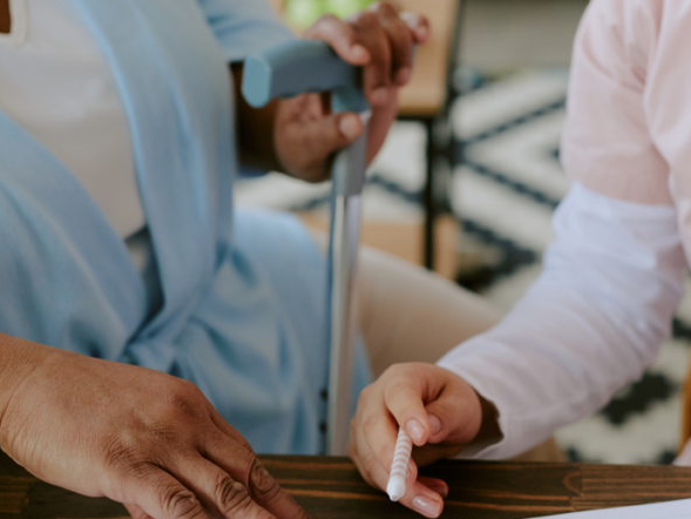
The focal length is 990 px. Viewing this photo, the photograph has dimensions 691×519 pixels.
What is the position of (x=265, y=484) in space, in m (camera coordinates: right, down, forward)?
(-0.05, 0.14, 0.64)

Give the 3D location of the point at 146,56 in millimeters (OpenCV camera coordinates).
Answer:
(-200, -203, 1012)

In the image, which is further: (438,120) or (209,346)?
(438,120)

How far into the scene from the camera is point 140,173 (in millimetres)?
998

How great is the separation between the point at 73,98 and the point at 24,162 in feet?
0.37

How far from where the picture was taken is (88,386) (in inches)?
25.7

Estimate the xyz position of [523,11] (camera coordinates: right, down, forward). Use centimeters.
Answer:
(55, -77, 305)

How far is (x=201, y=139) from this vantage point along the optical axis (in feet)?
3.41

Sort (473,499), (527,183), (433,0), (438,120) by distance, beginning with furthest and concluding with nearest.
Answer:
(527,183) > (433,0) > (438,120) > (473,499)

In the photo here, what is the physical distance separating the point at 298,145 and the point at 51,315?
13.1 inches

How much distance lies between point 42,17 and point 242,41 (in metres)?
0.27

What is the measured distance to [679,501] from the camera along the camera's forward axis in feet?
2.21

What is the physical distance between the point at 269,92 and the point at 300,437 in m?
0.43

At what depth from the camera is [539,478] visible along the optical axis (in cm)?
71

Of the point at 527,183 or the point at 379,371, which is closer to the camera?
the point at 379,371

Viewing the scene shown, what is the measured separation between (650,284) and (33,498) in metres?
0.58

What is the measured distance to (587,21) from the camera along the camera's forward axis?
2.92 ft

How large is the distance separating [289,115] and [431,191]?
86 cm

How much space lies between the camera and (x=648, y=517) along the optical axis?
25.9 inches

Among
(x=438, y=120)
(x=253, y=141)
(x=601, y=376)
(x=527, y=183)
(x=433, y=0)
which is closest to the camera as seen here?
(x=601, y=376)

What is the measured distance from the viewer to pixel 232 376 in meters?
1.04

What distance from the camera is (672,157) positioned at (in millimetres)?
842

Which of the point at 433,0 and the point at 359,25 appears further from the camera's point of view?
the point at 433,0
